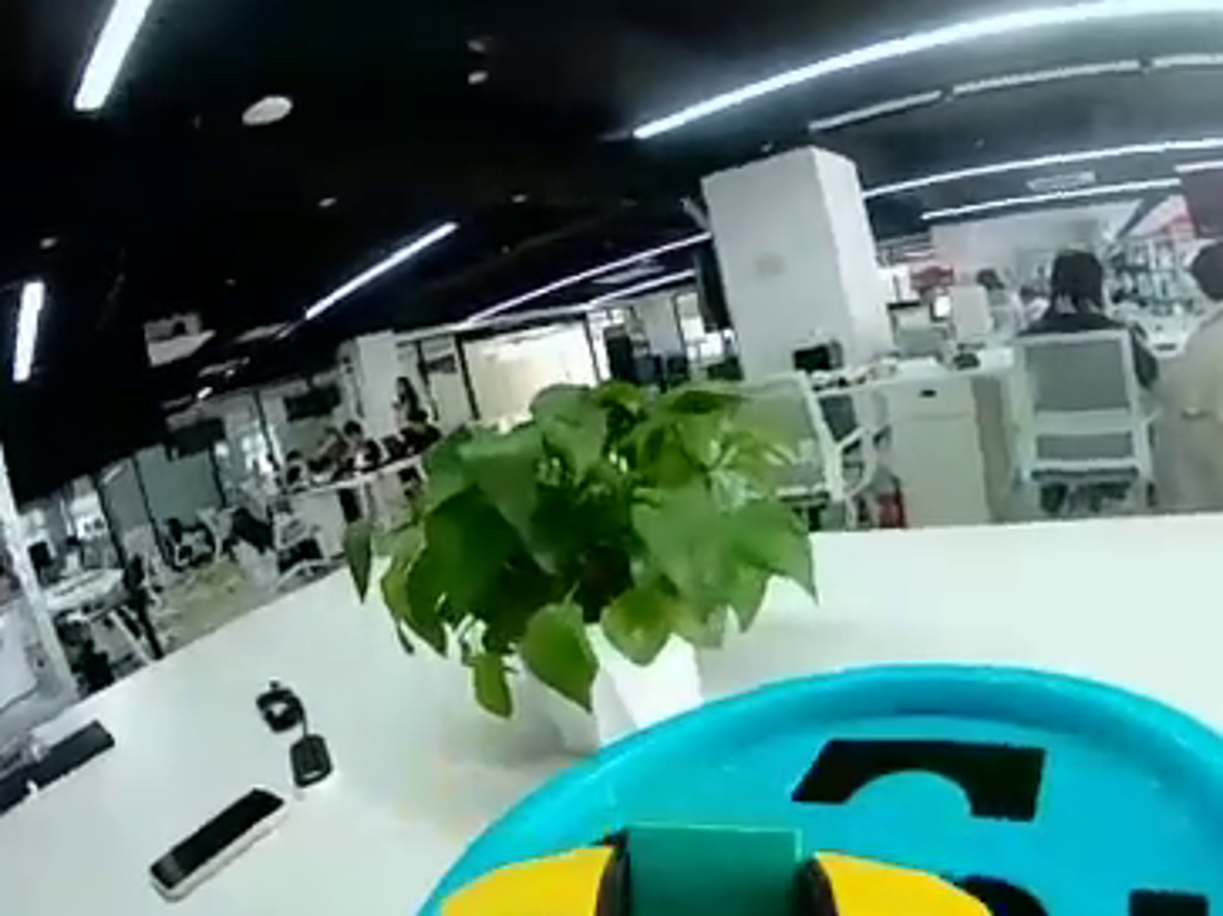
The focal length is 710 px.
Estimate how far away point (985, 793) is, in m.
0.155
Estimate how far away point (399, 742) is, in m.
0.681
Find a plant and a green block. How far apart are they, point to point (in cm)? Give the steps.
Plant: pixel (581, 543), depth ≈ 47.9 cm
Green block: pixel (719, 897), depth ≈ 11.2 cm
Gap in the image plane ≈ 9.9 cm
Depth gap = 47.9 - 11.2 = 36.7 cm
Straight-line distance = sqrt(gap in the image plane^2 + depth gap^2) = sqrt(9.9^2 + 36.7^2) = 38.0 cm
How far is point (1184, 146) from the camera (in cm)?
410.0
